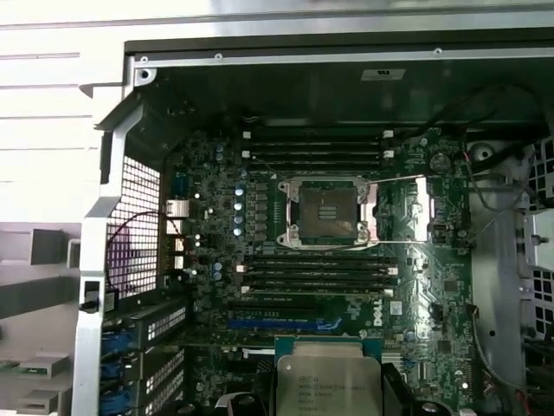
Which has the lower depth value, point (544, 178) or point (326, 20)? point (544, 178)
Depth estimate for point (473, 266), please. 350 mm
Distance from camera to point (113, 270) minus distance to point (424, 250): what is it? -95 mm
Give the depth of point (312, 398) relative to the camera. 137 mm
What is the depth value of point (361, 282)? 339 mm
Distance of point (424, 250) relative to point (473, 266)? 58 mm
